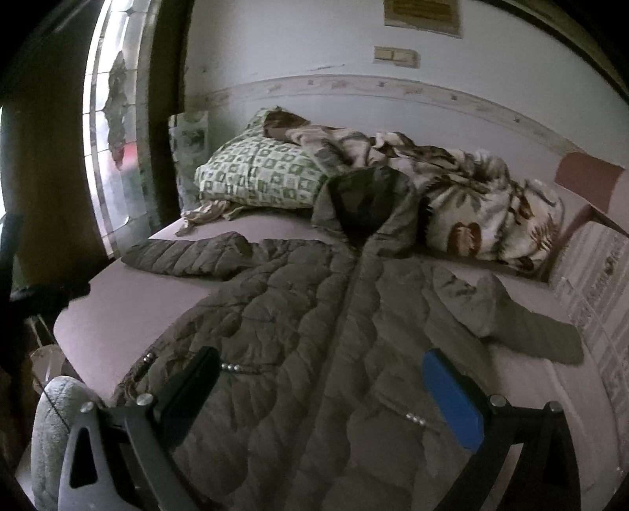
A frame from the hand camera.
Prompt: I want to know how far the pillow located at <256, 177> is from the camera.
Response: 71.2cm

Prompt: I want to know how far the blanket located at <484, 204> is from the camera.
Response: 60.6cm

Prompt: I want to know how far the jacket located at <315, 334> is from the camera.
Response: 36.0cm

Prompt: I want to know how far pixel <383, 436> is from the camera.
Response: 21.7cm

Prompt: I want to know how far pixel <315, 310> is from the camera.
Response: 40.7cm

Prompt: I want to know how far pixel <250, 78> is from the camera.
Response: 85.2cm

